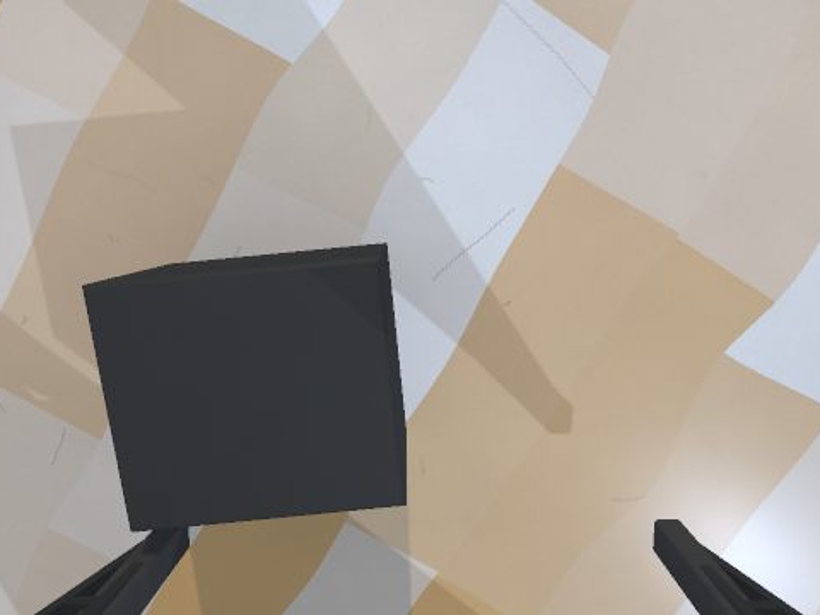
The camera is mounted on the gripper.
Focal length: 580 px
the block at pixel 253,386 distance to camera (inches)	3.8
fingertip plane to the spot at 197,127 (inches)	0.7
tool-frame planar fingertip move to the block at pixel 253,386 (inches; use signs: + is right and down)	-1.1, -1.4
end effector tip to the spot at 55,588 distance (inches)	3.8
